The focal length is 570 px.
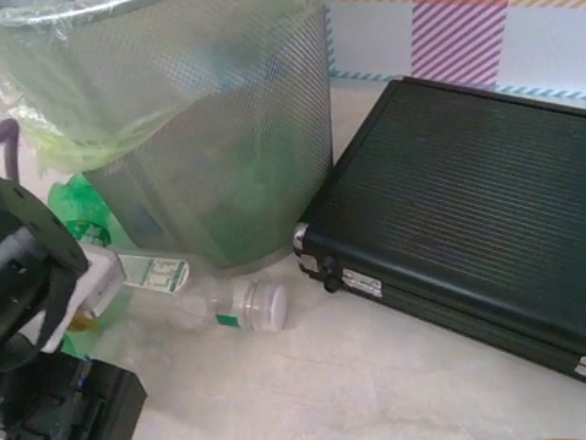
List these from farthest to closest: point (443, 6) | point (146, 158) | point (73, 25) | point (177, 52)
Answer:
point (443, 6) → point (146, 158) → point (177, 52) → point (73, 25)

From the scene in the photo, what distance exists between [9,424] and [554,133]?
440mm

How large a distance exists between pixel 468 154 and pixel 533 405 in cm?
19.6

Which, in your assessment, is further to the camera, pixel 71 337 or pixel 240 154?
pixel 71 337

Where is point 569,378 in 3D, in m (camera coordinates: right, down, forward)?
(0.194, 0.112, 0.412)

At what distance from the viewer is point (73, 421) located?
311mm

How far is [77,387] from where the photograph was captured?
31.2cm

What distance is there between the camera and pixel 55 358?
0.316 metres

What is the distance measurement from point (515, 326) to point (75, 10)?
0.327m

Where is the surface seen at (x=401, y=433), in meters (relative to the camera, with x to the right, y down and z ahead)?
(0.077, 0.152, 0.403)

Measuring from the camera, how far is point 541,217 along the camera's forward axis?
423 millimetres

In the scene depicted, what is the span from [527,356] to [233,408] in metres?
0.217

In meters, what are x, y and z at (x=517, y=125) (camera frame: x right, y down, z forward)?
(0.179, -0.075, 0.481)

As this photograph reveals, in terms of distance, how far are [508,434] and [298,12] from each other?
310 millimetres

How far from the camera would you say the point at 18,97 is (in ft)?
1.088

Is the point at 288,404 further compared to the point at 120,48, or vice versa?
the point at 288,404

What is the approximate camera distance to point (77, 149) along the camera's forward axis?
0.372 metres

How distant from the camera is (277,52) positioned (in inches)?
14.16

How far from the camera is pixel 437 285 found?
1.331ft

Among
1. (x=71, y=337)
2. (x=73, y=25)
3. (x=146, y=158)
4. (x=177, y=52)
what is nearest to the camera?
(x=73, y=25)

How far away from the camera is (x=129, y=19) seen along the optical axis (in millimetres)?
287

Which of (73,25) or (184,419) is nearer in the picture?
(73,25)

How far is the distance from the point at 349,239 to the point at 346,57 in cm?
30.0
